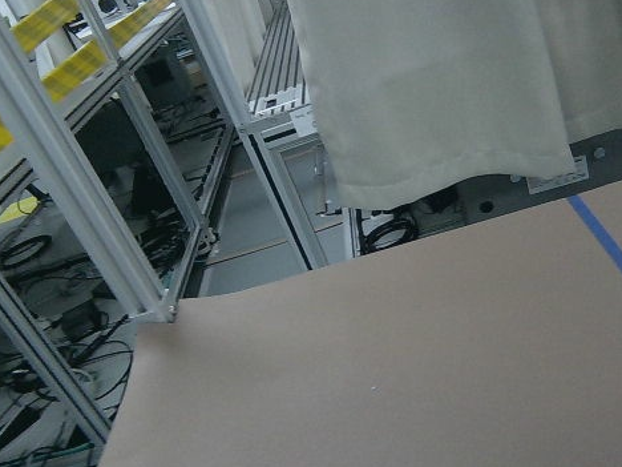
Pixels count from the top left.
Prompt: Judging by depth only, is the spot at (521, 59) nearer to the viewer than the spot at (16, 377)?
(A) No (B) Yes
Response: B

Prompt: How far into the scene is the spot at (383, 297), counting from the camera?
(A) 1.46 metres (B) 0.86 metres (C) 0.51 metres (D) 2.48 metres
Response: C

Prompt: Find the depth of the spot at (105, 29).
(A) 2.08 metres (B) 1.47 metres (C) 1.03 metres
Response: A

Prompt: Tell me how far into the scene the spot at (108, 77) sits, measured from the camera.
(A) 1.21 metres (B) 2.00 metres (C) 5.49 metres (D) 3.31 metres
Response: B

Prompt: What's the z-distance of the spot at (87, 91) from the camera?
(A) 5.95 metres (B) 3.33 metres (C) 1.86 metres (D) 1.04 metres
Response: C

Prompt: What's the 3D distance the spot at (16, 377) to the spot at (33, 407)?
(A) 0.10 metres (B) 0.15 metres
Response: B

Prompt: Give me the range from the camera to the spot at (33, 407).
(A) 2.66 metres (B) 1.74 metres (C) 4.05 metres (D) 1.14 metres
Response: B

